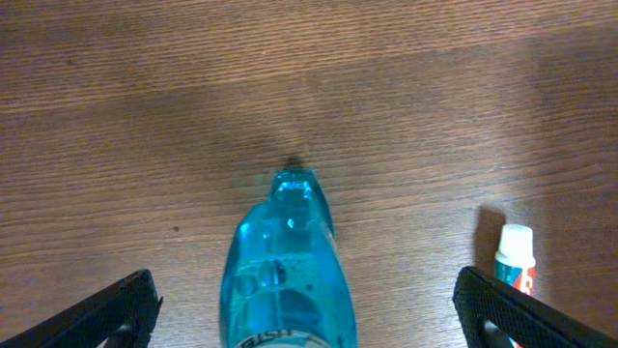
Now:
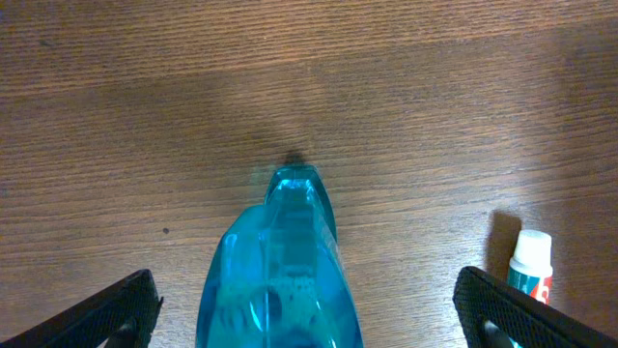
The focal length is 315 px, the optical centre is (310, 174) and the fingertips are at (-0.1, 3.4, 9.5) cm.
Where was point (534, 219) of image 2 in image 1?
[517, 214]
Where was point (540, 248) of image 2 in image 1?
[522, 241]
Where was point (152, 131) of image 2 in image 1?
[163, 139]
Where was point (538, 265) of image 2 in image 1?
[521, 256]
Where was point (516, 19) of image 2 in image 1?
[491, 31]
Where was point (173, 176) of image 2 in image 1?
[182, 178]
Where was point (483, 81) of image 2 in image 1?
[463, 87]
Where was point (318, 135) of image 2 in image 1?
[313, 139]
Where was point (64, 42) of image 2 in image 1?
[88, 61]
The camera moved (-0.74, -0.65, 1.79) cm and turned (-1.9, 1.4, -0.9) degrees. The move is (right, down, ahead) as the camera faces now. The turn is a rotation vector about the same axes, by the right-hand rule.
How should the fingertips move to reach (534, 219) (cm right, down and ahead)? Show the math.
Same point in image 1: (517, 214)
Lens distortion: small
Without the rotation = (517, 214) rotated by (1.9, -1.4, 0.9) degrees = (505, 206)
Disparity in x = 505 - 534 = -29 px
Pixels from centre = 505 - 310 = 195 px
Depth = (focal length × move right - pixels from centre × move ahead) / disparity = (315 × (-0.74) - 195 × 1.79) / (-29) = (-233.1 - 349.05) / (-29) = -582.15 / (-29) = 20.1 cm
Right of the camera ≈ 14.5 cm
Down from the camera ≈ 2.9 cm
Offset = (right, down, depth) - fingertips = (14.5, 2.9, 20.1) - (-0.1, 3.4, 9.5) = (14.6, -0.5, 10.6) cm
Would the fingertips close on that exact spot? no
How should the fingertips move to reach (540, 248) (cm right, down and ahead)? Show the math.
Same point in image 1: (522, 241)
Lens distortion: small
Without the rotation = (522, 241) rotated by (1.9, -1.4, 0.9) degrees = (509, 232)
Disparity in x = 509 - 540 = -31 px
Pixels from centre = 509 - 310 = 199 px
Depth = (focal length × move right - pixels from centre × move ahead) / disparity = (315 × (-0.74) - 199 × 1.79) / (-31) = (-233.1 - 356.21) / (-31) = -589.31 / (-31) = 19.0 cm
Right of the camera ≈ 14.1 cm
Down from the camera ≈ 4.6 cm
Offset = (right, down, depth) - fingertips = (14.1, 4.6, 19.0) - (-0.1, 3.4, 9.5) = (14.2, 1.2, 9.5) cm
Would the fingertips close on that exact spot? no
